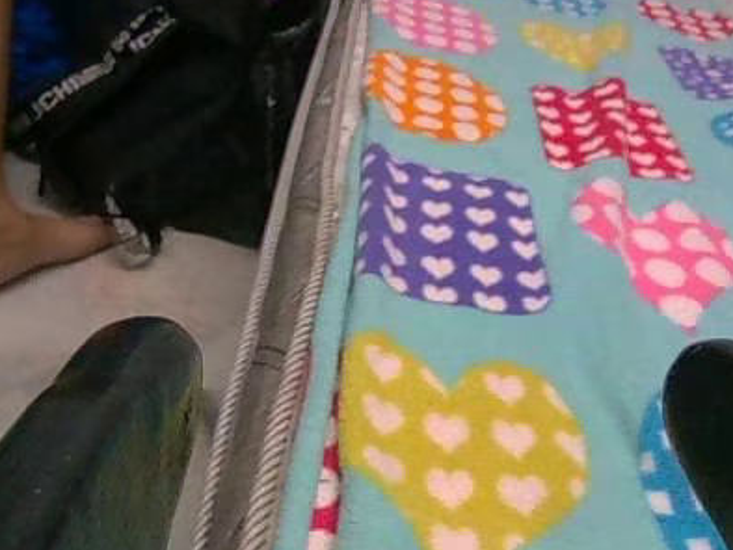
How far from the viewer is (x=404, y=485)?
0.305m

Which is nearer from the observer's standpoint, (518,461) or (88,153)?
(518,461)

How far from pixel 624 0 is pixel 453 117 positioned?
47.3 cm

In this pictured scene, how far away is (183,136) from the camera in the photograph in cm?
102.1

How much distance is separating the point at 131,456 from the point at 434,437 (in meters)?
0.265

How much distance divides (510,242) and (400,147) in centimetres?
11.7

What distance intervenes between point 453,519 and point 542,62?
1.739ft

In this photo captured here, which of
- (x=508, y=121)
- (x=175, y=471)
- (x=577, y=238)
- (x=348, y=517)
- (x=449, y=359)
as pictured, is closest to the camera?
(x=175, y=471)

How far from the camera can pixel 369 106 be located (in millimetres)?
556

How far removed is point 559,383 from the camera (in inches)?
14.54

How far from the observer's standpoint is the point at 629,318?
421 mm

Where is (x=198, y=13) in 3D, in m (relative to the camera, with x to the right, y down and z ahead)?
(-0.224, -0.347, 1.034)

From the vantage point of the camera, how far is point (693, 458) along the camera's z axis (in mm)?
95

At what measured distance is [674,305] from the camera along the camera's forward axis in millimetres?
443

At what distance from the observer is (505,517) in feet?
0.994

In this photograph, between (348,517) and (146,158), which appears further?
(146,158)

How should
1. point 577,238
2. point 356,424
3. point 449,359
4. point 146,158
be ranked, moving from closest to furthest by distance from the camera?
1. point 356,424
2. point 449,359
3. point 577,238
4. point 146,158

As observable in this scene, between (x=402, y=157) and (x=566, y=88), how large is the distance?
0.235m

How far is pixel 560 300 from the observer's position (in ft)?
1.388

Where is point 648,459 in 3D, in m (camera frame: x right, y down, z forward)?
(0.130, 0.085, 0.339)

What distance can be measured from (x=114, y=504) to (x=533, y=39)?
755 millimetres

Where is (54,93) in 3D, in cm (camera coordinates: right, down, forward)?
(-43.8, -25.4, 109.3)

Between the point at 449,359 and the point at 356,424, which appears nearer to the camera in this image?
the point at 356,424
